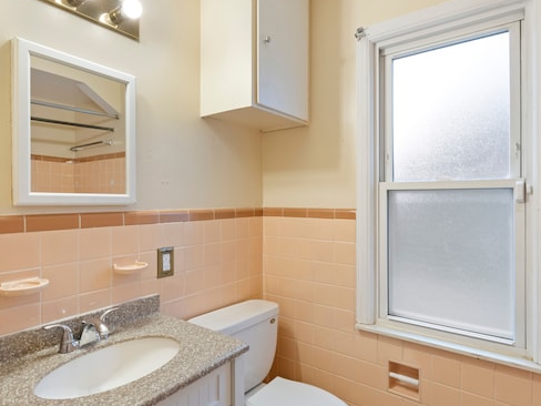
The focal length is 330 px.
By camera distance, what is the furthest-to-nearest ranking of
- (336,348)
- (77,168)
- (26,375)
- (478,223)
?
1. (336,348)
2. (478,223)
3. (77,168)
4. (26,375)

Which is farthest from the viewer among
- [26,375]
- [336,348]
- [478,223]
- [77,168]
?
[336,348]

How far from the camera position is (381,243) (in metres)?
1.59

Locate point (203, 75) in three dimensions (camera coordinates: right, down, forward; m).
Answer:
(-0.31, -0.59, 1.53)

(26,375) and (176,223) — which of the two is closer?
(26,375)

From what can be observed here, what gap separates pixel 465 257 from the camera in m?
1.42

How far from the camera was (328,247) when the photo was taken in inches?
66.1

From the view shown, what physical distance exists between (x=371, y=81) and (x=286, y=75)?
1.33 feet

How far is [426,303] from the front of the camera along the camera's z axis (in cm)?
151

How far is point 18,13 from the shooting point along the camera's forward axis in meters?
0.99

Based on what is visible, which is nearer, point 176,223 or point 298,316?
point 176,223

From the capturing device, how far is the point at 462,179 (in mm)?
1413

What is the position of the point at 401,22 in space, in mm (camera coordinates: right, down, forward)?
(576, -789, 1454)

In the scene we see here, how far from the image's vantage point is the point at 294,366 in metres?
1.80

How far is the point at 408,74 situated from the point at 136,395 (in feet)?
5.38

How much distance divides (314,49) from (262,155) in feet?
2.05

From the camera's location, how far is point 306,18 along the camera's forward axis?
5.54 ft

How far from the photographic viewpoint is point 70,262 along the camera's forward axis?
1087mm

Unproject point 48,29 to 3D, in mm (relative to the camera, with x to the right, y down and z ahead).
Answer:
(-713, -556, 1051)

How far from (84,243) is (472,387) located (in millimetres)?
1580

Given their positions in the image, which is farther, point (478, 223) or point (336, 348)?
point (336, 348)

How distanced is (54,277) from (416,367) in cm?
147

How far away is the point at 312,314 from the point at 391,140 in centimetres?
97
